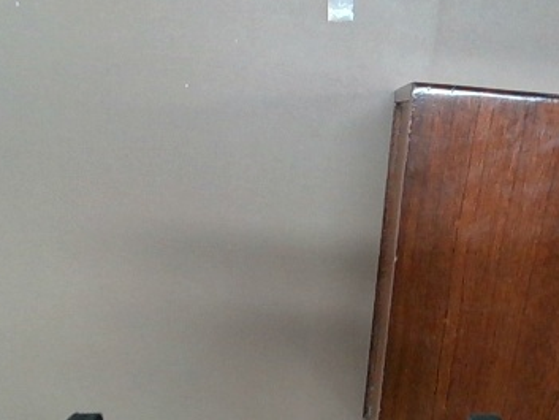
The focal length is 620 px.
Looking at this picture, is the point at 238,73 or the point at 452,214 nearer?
the point at 452,214

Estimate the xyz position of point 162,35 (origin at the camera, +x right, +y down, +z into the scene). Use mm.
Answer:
(-112, -168, 595)

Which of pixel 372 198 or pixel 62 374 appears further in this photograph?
pixel 62 374

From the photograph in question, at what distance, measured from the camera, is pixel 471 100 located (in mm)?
373

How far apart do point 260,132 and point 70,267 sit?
24.1 centimetres

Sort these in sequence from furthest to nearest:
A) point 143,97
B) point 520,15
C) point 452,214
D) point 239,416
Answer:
point 239,416
point 143,97
point 520,15
point 452,214

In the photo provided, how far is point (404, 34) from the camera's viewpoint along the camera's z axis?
56.9 centimetres

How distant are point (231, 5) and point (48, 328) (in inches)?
14.96

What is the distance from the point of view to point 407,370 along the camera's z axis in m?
0.40

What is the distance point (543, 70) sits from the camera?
0.56m

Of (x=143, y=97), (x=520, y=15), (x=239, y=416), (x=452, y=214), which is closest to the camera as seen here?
(x=452, y=214)

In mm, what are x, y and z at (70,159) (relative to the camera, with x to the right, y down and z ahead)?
(-207, -51, 626)

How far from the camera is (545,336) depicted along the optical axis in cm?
39.0

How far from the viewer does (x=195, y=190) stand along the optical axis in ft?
2.02

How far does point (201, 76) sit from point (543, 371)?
39.8 centimetres

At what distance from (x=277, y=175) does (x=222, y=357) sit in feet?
0.65

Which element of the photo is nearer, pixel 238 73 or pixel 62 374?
pixel 238 73

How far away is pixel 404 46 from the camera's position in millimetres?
571

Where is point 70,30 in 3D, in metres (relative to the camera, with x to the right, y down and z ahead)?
(-0.202, -0.174, 0.605)

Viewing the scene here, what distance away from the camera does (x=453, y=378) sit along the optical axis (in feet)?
1.32

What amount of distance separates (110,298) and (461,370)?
1.254 ft

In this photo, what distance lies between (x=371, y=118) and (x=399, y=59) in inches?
2.41

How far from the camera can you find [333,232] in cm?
60.7
